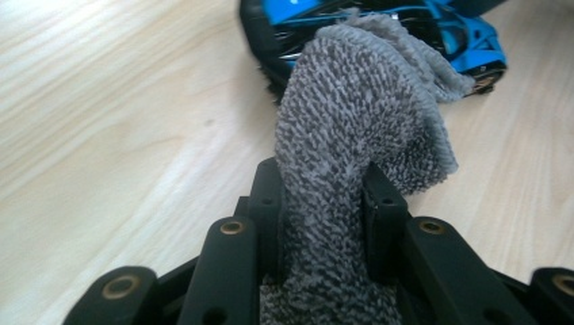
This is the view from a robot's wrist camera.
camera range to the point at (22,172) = 4.4 in
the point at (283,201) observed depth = 3.1 in
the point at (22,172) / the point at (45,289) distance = 1.8 in
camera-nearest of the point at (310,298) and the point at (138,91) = the point at (310,298)
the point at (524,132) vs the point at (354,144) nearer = the point at (354,144)
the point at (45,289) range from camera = 3.9 in
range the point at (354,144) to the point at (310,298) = 1.6 in
